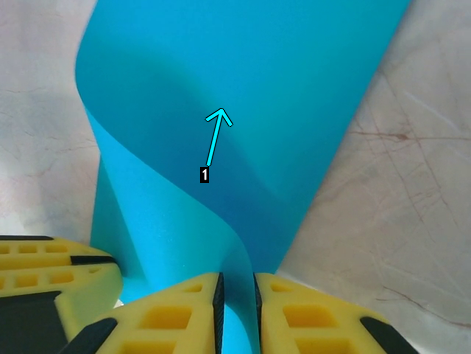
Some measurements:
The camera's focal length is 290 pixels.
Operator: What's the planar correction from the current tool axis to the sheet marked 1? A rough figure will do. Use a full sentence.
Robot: Getting the TCP in line with the sheet marked 1 takes 1 centimeter left and 5 centimeters up.
